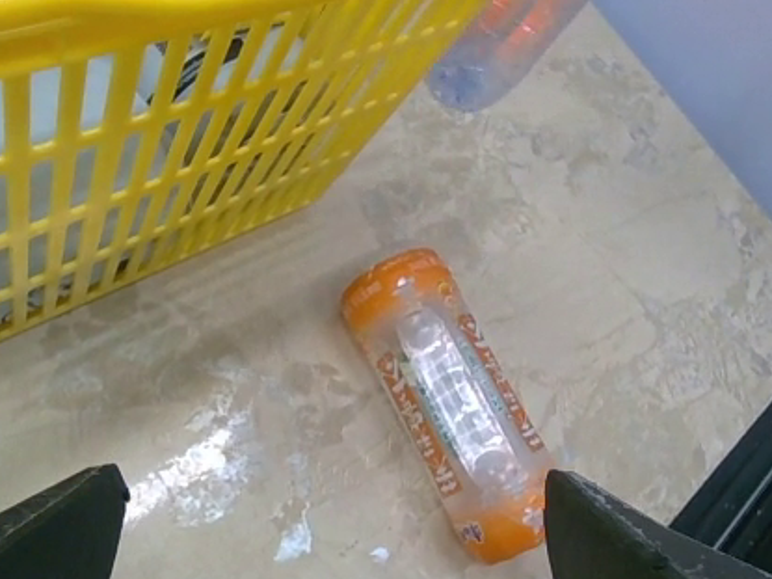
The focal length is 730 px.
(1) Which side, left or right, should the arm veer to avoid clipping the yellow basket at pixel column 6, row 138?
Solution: Right
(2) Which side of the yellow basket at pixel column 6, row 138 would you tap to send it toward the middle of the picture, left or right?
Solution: Left
